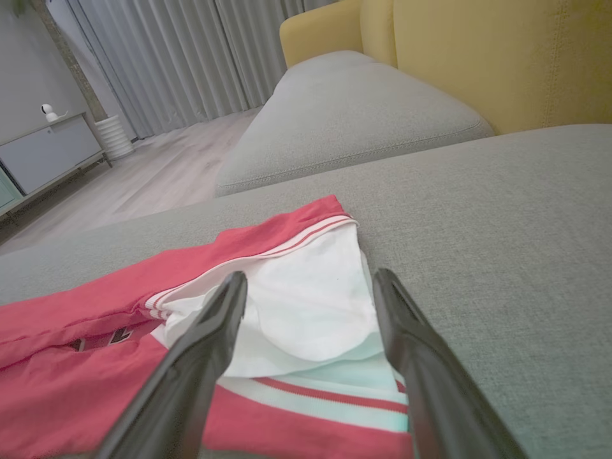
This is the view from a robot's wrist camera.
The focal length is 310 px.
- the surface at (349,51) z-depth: 82.7 inches.
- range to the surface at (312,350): 6.3 inches.
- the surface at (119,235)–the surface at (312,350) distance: 13.8 inches.
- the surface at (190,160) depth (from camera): 89.3 inches.
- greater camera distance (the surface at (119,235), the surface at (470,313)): The surface at (119,235).
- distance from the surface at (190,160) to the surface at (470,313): 92.2 inches.
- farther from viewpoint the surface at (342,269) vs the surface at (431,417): The surface at (342,269).
